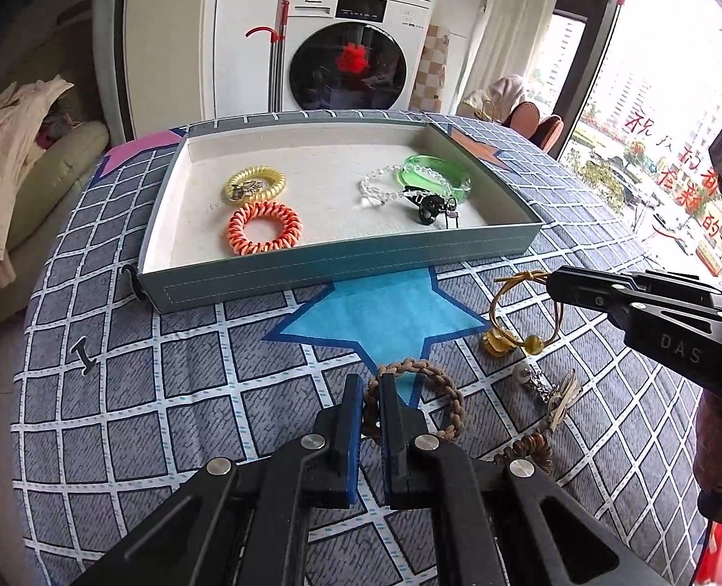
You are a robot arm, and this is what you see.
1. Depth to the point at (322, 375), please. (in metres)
0.149m
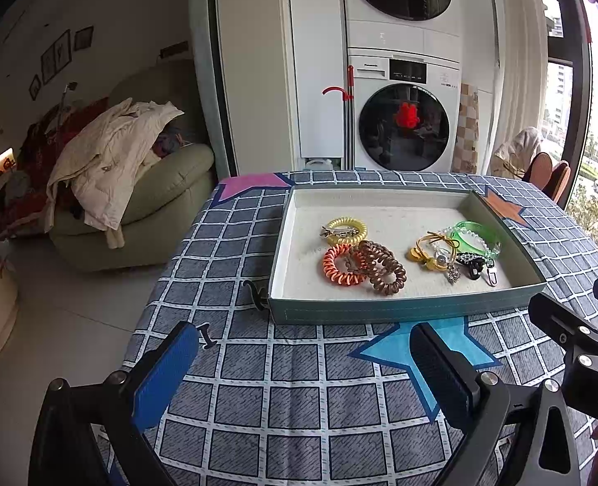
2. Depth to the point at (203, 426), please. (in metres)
0.145m
